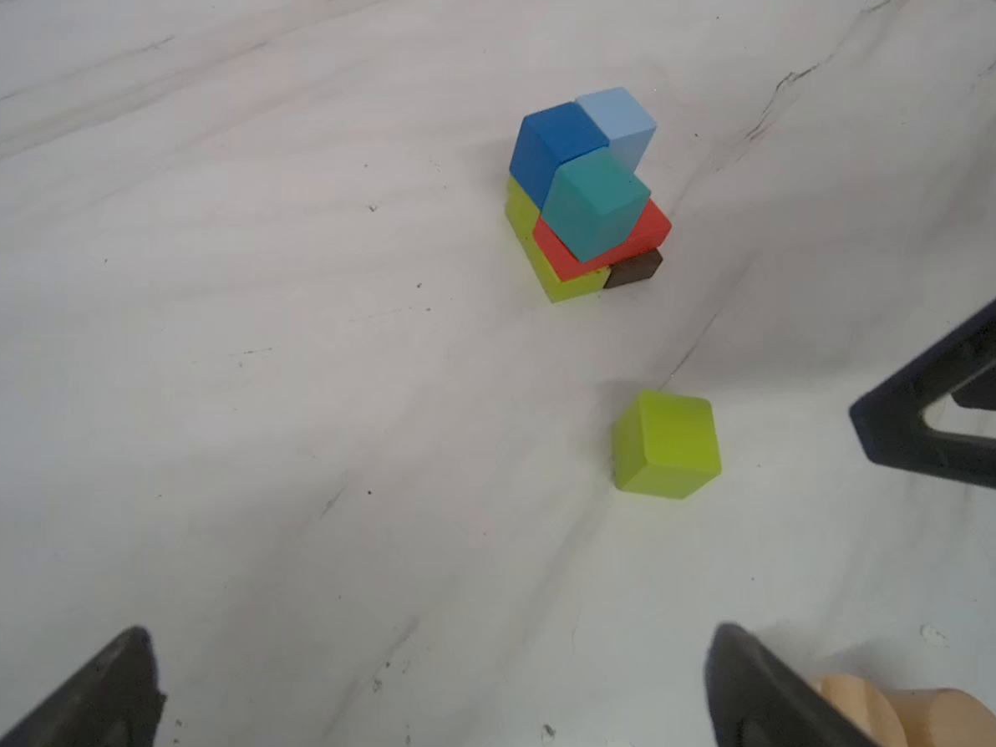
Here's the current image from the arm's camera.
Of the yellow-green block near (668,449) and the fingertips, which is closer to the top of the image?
the yellow-green block near (668,449)
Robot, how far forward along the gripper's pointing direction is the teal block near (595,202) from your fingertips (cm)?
17.3 cm
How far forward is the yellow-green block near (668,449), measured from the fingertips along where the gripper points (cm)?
11.2 cm
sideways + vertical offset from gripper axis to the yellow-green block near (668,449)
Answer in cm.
9.1 cm right and 4.4 cm down
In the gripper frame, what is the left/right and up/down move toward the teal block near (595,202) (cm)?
7.0 cm right and 3.0 cm up
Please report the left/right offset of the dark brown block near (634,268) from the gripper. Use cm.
10.3 cm right
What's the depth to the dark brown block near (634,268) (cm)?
28.1 cm
